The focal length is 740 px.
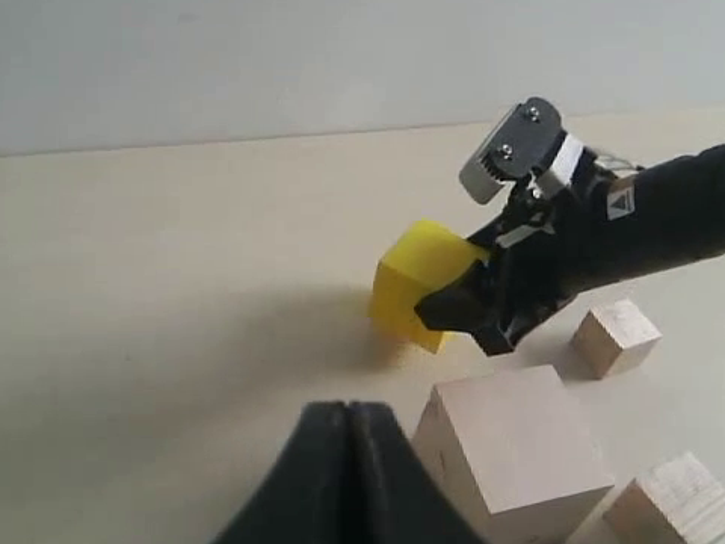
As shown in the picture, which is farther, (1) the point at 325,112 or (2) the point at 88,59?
(1) the point at 325,112

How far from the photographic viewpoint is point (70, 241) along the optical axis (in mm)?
568

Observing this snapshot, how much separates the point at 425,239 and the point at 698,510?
0.239 m

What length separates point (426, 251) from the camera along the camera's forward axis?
1.729ft

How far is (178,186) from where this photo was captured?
2.064ft

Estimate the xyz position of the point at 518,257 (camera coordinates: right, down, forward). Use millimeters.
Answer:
(89, -8, 428)

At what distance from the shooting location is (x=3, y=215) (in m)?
0.575

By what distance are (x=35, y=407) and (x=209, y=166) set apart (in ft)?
0.870

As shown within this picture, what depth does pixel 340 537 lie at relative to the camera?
0.299 feet

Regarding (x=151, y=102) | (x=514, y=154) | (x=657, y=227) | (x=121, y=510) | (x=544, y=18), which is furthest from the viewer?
(x=544, y=18)

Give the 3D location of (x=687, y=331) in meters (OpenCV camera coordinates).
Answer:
(0.263, 0.048, 0.613)

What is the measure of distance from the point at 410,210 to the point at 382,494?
57.7 cm

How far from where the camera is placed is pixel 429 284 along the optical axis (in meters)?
0.505

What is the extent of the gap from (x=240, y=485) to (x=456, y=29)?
43.8 centimetres

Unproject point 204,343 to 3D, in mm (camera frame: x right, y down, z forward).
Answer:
(-112, 51, 525)

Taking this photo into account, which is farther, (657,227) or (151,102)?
(151,102)

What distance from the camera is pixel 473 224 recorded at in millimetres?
659

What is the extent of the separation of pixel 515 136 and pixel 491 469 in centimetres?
18.0

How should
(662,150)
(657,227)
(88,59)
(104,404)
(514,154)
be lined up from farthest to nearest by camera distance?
(662,150) → (88,59) → (104,404) → (514,154) → (657,227)

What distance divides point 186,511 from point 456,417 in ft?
0.555

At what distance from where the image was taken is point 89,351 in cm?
50.5

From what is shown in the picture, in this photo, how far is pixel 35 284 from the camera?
53.5cm
